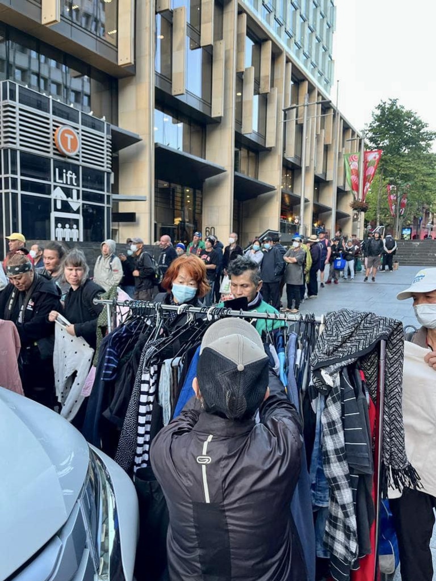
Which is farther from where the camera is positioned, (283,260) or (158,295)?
(283,260)

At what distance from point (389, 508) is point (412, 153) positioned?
46419 mm

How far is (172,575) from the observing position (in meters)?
1.57

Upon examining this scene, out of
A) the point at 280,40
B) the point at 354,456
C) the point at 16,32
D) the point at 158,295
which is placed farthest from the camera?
the point at 280,40

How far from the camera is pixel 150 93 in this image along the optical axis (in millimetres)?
18562

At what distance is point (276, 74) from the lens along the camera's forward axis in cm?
3020

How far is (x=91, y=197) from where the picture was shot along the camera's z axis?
15.6 metres

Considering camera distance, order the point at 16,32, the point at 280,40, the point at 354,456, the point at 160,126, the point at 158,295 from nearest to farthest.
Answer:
the point at 354,456
the point at 158,295
the point at 16,32
the point at 160,126
the point at 280,40

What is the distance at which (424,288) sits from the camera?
2070 millimetres

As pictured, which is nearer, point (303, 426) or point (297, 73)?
point (303, 426)

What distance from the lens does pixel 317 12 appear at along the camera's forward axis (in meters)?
38.1

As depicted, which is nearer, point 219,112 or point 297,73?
point 219,112

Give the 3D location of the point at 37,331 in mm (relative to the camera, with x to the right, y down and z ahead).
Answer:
(-1655, 378, 3625)

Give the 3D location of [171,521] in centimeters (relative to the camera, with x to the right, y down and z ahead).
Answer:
(-18, 89, 152)

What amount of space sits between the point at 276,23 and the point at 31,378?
34.2 m

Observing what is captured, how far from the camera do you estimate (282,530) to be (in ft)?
4.81

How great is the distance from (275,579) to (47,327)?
2.95 metres

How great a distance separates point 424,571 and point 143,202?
1825 cm

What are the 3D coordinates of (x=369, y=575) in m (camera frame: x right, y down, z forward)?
(0.78, 1.45, 2.02)

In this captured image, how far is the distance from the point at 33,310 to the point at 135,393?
1780mm

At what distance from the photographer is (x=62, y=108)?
1428 cm

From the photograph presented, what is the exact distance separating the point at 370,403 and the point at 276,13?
35124mm

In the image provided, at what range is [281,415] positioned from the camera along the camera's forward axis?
1545 millimetres
